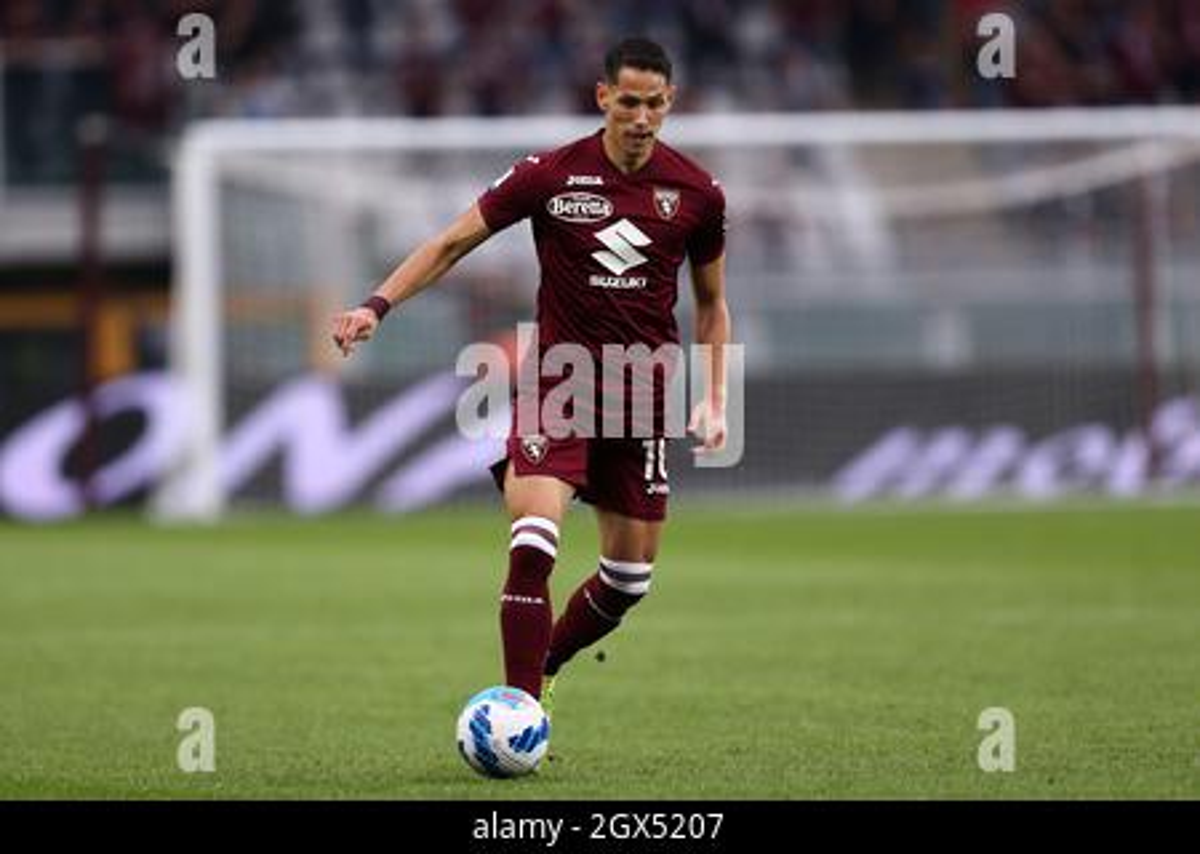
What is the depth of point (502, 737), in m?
16.297
